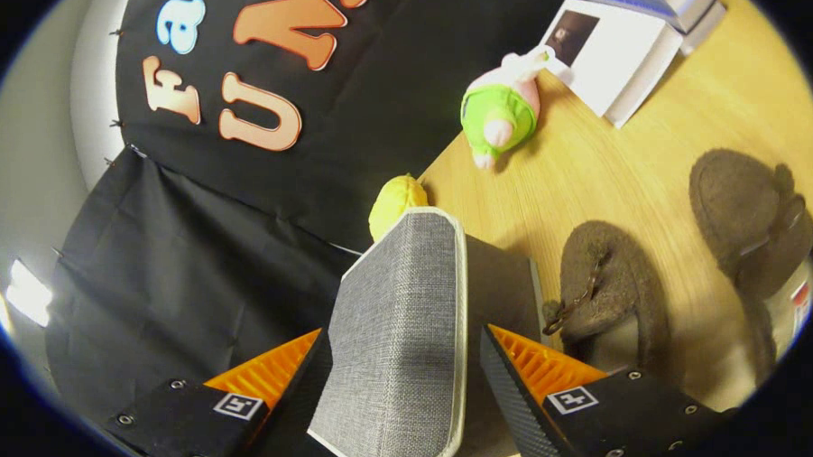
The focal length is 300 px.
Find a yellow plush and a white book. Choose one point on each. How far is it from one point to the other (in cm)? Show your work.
Yellow plush: pixel (397, 202), depth ≈ 58.7 cm
White book: pixel (614, 58), depth ≈ 23.3 cm
Offset in the image plane ≈ 31.8 cm
Depth offset = 58.7 − 23.3 = 35.4 cm
Distance = √(offset in the image plane² + depth offset²) = √(31.8² + 35.4²) = 47.6 cm
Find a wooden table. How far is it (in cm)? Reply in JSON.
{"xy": [632, 161], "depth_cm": 23.7}
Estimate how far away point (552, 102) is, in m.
0.414
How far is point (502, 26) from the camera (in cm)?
50.3
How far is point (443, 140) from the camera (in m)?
0.790
